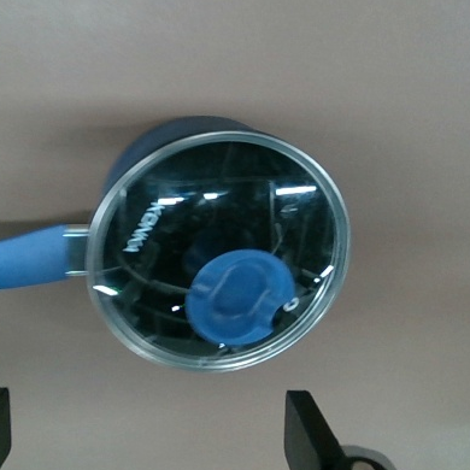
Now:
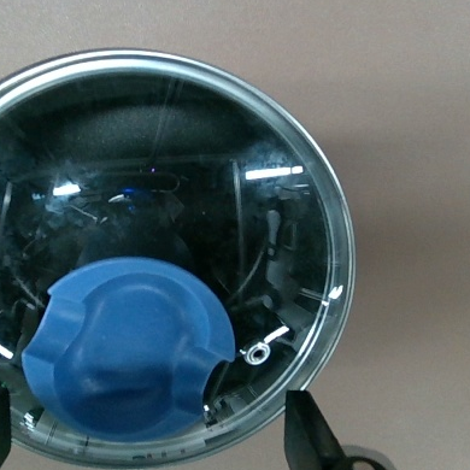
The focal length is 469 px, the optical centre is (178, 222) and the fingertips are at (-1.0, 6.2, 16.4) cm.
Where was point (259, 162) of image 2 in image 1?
[288, 184]
